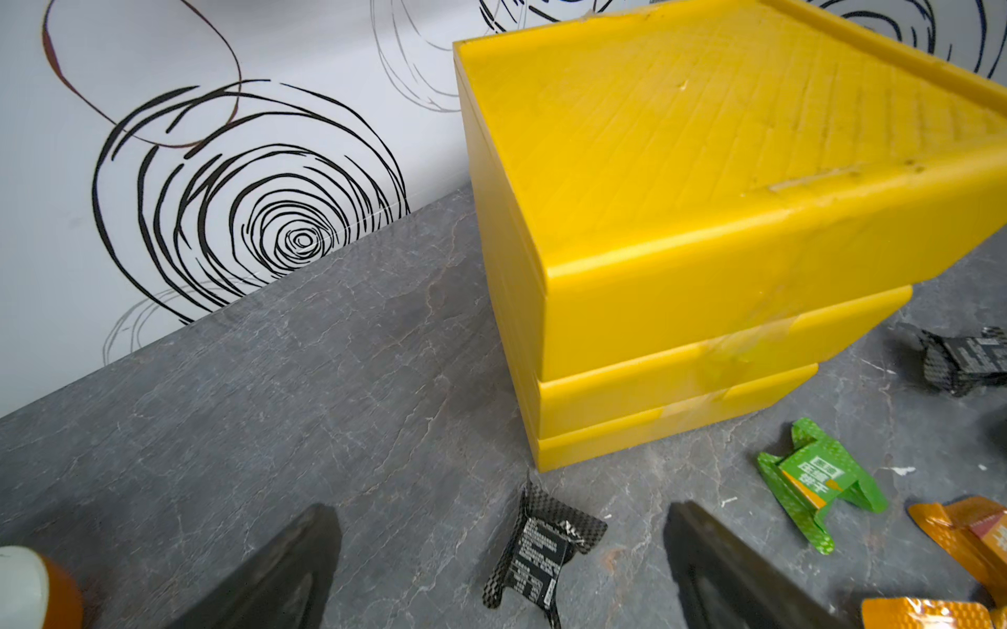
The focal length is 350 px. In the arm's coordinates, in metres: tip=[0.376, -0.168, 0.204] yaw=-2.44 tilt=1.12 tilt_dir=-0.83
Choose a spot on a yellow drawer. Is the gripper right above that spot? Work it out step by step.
Yellow drawer: at (708, 179)
Where the gripper would land: (520, 568)
Gap right in the picture ≈ 0.077 m
Gap up in the picture ≈ 0.094 m
Picture right, in the arm's axes = (cos(yaw), sin(yaw)) = (cos(-2.44), sin(-2.44)) = (-0.764, -0.645)
Picture up, in the arm's axes = (-sin(yaw), cos(yaw)) = (0.645, -0.764)
Move = gap right · picture right + gap up · picture up = 0.077 · (-0.764, -0.645) + 0.094 · (0.645, -0.764) = (0.002, -0.121) m
Goal = tip + move = (0.376, -0.168) + (0.002, -0.121) = (0.378, -0.289) m
Distance to move = √(0.002² + (-0.121)²) = 0.121 m
Lined up (within 0.02 m)? 0.121 ≥ 0.02, so no
